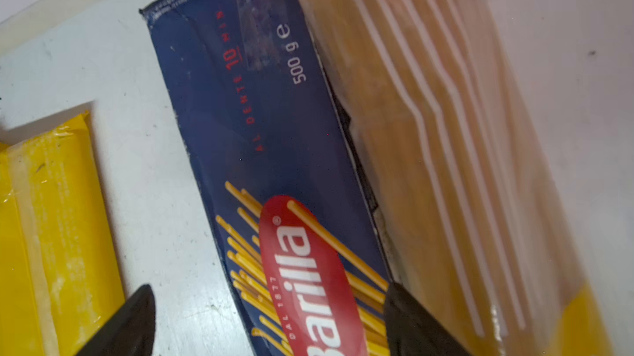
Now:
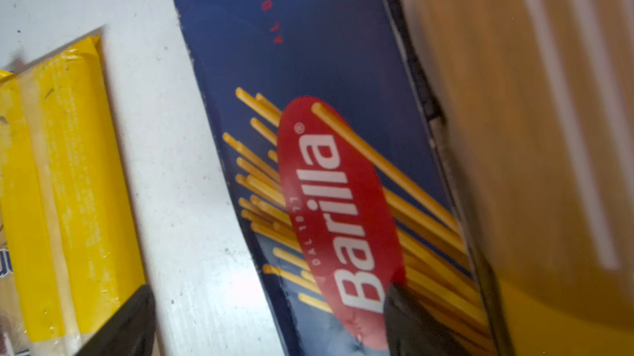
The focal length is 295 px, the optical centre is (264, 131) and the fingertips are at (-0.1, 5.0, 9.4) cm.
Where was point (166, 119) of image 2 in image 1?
[155, 188]
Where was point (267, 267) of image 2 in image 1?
[255, 330]
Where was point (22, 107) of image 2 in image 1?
[11, 180]
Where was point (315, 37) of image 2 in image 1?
[288, 149]
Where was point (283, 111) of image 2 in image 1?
[263, 205]
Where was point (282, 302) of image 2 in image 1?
out of view
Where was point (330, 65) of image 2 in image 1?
[300, 172]
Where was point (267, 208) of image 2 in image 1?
[252, 283]
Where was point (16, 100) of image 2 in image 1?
[4, 174]
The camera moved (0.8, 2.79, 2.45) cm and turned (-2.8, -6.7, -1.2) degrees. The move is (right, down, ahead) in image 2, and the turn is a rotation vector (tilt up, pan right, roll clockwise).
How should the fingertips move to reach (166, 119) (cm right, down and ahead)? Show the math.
Same point in image 1: (155, 188)
Lens distortion: small, but non-square pixels can throw off triangulation
Depth ≈ 15.9 cm
Right of the camera = (x − centre x) × depth ÷ focal length = (166 − 264) × 15.9 ÷ 295 = -5.3 cm
Down from the camera = (y − centre y) × depth ÷ focal length = (119 − 131) × 15.9 ÷ 295 = -0.6 cm
From the fingertips = (right, down, depth) − fingertips = (-5.3, -0.6, 15.9) − (-0.1, 5.0, 9.4) = (-5.2, -5.6, 6.5) cm
Between the fingers? no
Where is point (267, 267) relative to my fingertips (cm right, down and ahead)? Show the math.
Same point in image 1: (255, 330)
Lens distortion: small, but non-square pixels can throw off triangulation
Depth ≈ 10.8 cm
Right of the camera ≈ 0.1 cm
Down from the camera ≈ 4.6 cm
From the fingertips = (right, down, depth) − fingertips = (0.1, 4.6, 10.8) − (-0.1, 5.0, 9.4) = (0.2, -0.4, 1.4) cm
Between the fingers? maybe
